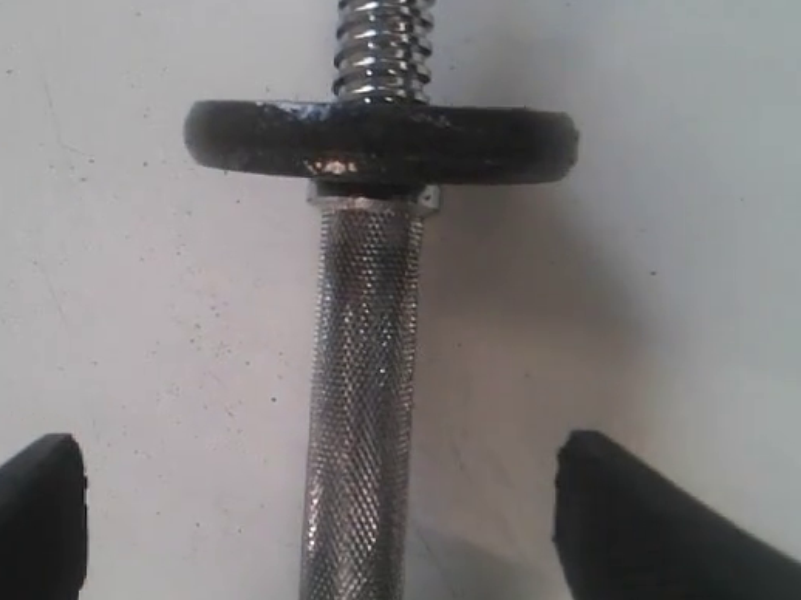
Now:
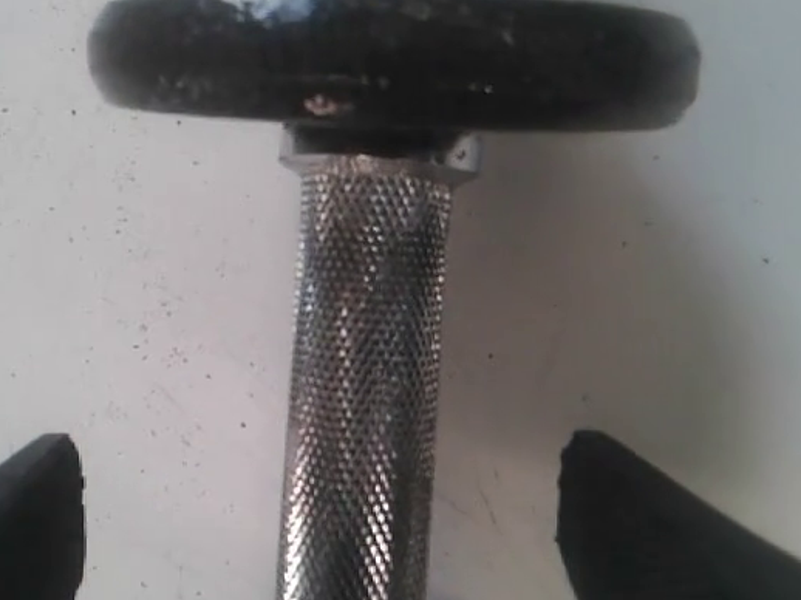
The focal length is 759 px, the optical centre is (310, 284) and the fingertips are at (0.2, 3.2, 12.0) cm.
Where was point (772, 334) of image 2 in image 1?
[659, 326]
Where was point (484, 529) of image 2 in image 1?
[456, 474]
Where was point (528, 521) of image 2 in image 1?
[488, 465]
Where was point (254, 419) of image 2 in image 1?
[282, 395]
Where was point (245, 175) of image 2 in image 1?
[274, 210]
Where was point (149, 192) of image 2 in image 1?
[202, 223]
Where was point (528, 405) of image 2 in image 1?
[488, 381]
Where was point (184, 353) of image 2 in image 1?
[229, 345]
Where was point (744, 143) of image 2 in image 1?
[631, 188]
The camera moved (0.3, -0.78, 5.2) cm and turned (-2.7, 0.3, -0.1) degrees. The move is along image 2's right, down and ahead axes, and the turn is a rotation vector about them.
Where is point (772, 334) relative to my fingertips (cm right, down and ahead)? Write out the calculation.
Same point in image 1: (659, 326)
Lens distortion: small
With the camera's turn undone = (659, 326) rotated by (2.7, -0.3, 0.1) degrees = (654, 291)
Disparity in x = 654 - 772 = -118 px
Pixels from centre = 654 - 310 = 344 px
Depth = (focal length × move right - pixels from centre × move ahead) / disparity = (759 × 0.3 - 344 × 5.2) / (-118) = (227.7 - 1788.8) / (-118) = -1561.1 / (-118) = 13.2 cm
Right of the camera = (x - centre x) × depth / focal length = (772 - 310) × 13.2 / 759 = 8.0 cm
Down from the camera = (y - centre y) × depth / focal length = (334 - 284) × 13.2 / 759 = 0.9 cm
From the fingertips = (right, down, depth) - fingertips = (8.0, 0.9, 13.2) - (0.2, 3.2, 12.0) = (7.8, -2.3, 1.2) cm
Between the fingers? no
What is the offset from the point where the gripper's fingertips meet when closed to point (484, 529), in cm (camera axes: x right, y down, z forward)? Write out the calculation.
Same point in image 1: (456, 474)
Lens distortion: small
With the camera's turn undone = (456, 474) rotated by (2.7, -0.3, 0.1) degrees = (450, 436)
Disparity in y = 436 - 529 = -93 px
Pixels from centre = 436 - 284 = 152 px
Depth = (focal length × move down - pixels from centre × move ahead) / disparity = (759 × (-0.78) - 152 × 5.2) / (-93) = (-592.02 - 790.4) / (-93) = -1382.42 / (-93) = 14.9 cm
Right of the camera = (x - centre x) × depth / focal length = (484 - 310) × 14.9 / 759 = 3.4 cm
Down from the camera = (y - centre y) × depth / focal length = (529 - 284) × 14.9 / 759 = 4.8 cm
From the fingertips = (right, down, depth) - fingertips = (3.4, 4.8, 14.9) - (0.2, 3.2, 12.0) = (3.2, 1.6, 2.9) cm
Between the fingers? no
